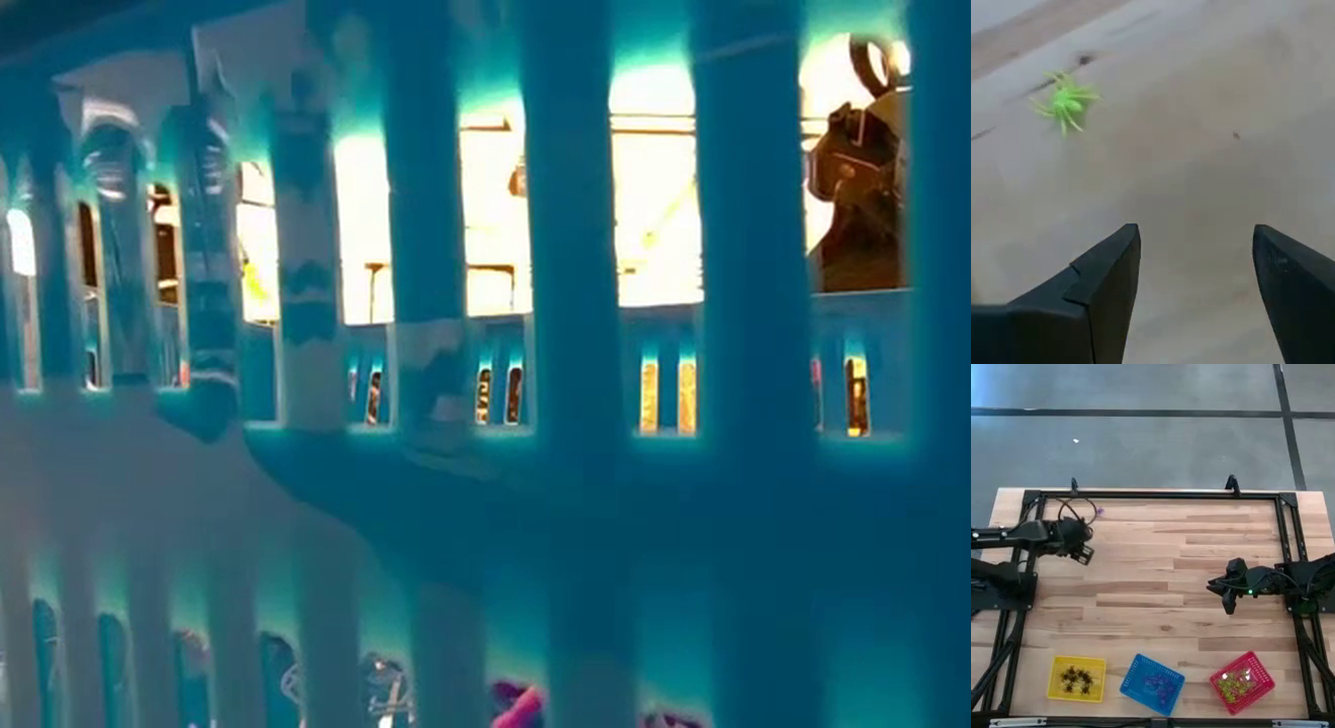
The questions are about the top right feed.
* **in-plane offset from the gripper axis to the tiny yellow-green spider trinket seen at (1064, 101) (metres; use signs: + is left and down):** [0.064, -0.039]
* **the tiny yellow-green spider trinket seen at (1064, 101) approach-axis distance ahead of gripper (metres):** 0.072
